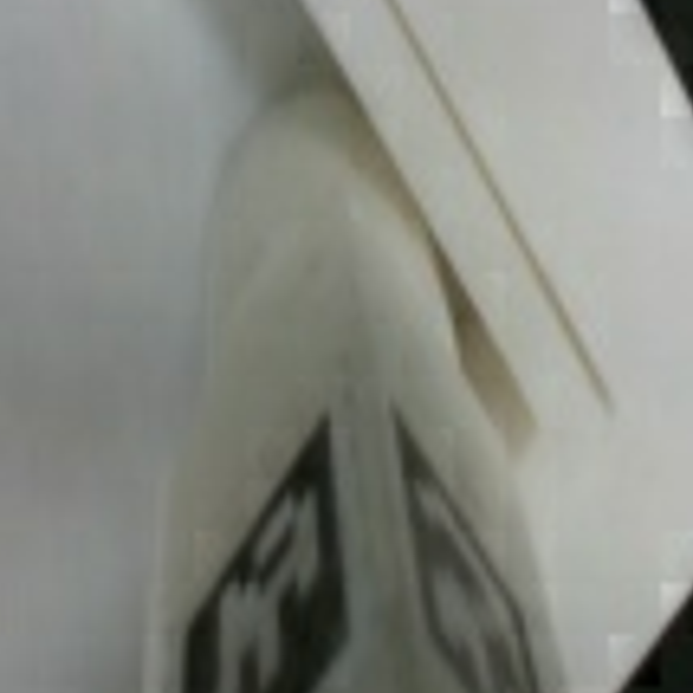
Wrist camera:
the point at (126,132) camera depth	0.147 m.
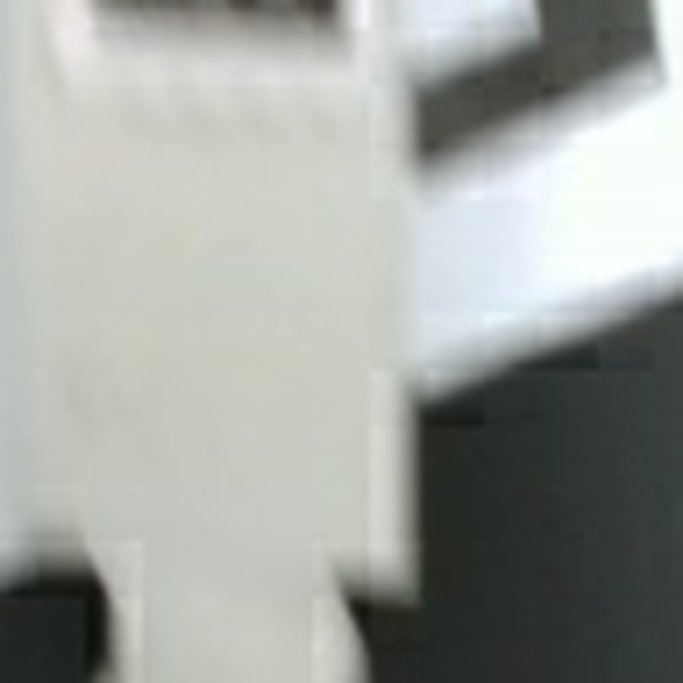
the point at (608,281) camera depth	0.116 m.
